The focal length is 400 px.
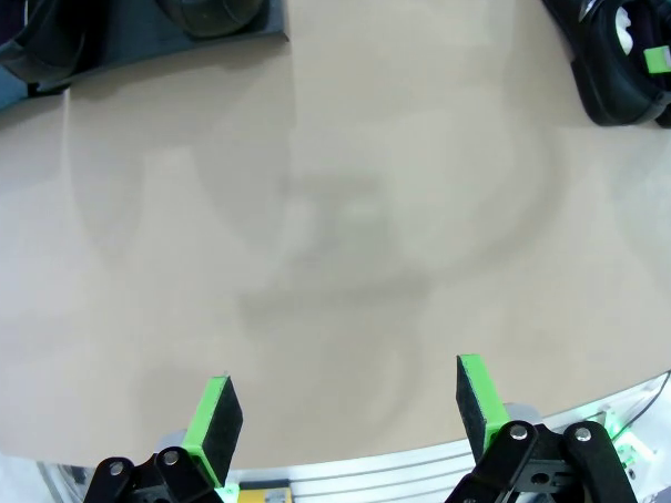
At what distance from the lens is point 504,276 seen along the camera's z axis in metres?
0.353

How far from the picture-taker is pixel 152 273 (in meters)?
0.336

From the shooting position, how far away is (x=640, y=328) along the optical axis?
0.370 metres

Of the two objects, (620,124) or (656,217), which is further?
(656,217)

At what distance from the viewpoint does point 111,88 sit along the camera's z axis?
0.317 m

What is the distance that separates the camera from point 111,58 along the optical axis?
0.845 ft

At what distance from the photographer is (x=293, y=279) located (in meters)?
0.343

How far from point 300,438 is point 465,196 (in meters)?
0.274

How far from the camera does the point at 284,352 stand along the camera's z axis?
1.143 feet

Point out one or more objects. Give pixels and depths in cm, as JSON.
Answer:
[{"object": "stand", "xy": [266, 22], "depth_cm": 26.1}]

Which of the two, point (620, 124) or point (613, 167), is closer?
point (620, 124)

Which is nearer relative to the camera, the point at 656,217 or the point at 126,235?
the point at 126,235

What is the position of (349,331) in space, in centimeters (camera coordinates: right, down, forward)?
(1.3, 7.1, 35.0)

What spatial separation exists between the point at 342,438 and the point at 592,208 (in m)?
0.342

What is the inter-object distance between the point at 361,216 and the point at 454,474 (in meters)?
0.431

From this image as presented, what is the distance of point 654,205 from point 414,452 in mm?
451

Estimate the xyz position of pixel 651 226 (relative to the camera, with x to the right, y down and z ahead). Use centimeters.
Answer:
(36.1, -3.1, 35.9)

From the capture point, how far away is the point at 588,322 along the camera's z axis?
1.195ft
